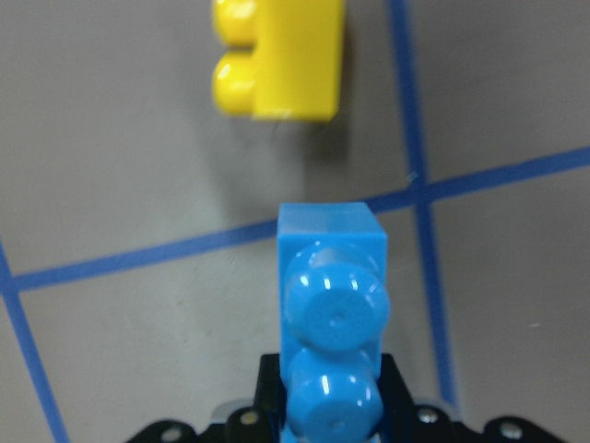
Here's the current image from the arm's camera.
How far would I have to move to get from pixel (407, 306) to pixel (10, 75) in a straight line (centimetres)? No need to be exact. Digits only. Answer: 25
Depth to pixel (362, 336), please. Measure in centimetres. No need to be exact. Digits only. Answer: 12
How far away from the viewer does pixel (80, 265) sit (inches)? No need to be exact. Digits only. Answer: 10
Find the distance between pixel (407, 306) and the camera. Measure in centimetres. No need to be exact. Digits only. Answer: 25
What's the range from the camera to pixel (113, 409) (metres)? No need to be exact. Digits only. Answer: 0.26
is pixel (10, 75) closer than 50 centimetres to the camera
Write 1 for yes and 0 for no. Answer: 1
